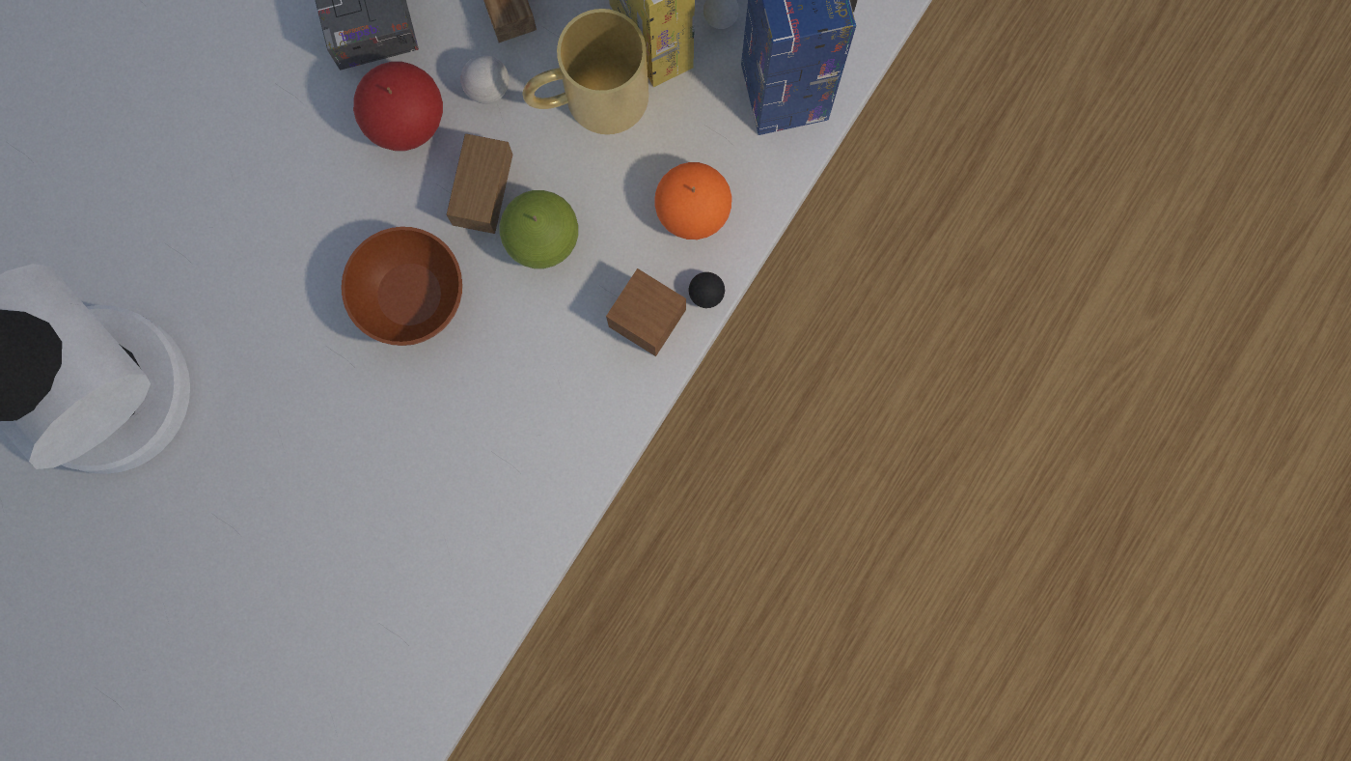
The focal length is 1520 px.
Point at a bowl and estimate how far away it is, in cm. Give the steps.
Position in the image: (401, 286)
Opposite edges: (342, 286), (461, 286)
Apparent span = 461 - 342 = 119 px
Real span ≈ 10.3 cm
Depth = focal length · real span / apparent span = 1520 · 10.3 / 119 = 131.6 cm
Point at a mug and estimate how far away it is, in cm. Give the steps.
Position in the image: (600, 66)
Opposite edges: (576, 119), (619, 13)
Apparent span = √((619 - 576)² + (119 - 13)²) = 114 px
Real span ≈ 10.2 cm
Depth = focal length · real span / apparent span = 1520 · 10.2 / 114 = 136.0 cm
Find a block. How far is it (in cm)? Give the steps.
Position in the image: (480, 183)
Opposite edges: (469, 228), (490, 138)
Apparent span = √((490 - 469)² + (228 - 138)²) = 92 px
Real span ≈ 8.1 cm
Depth = focal length · real span / apparent span = 1520 · 8.1 / 92 = 133.8 cm
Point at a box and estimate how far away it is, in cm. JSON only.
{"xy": [794, 59], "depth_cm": 119.4}
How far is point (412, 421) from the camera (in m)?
1.332
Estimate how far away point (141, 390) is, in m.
1.217
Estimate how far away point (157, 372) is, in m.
1.304
